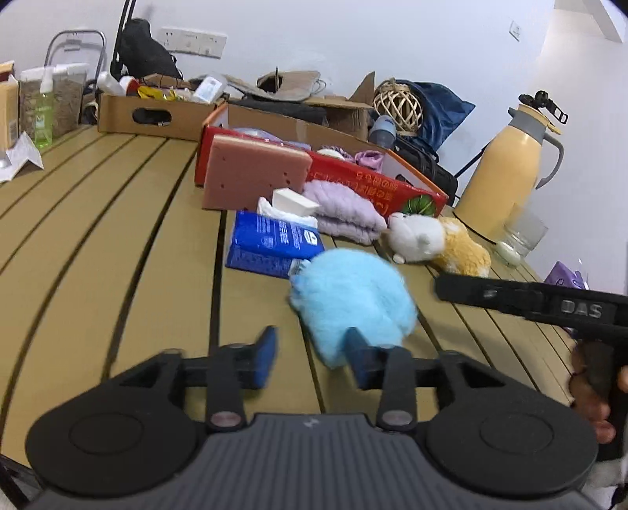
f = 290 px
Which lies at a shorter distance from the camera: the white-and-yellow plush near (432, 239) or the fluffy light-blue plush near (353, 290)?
The fluffy light-blue plush.
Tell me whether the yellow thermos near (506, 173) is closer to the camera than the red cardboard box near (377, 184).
No.
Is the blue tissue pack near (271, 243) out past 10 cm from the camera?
Yes.
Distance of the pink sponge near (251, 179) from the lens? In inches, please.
Around 10.5 in.
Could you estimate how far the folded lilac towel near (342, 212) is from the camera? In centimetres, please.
Around 29.0 cm.
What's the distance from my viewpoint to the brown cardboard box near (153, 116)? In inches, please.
Around 15.2 in.
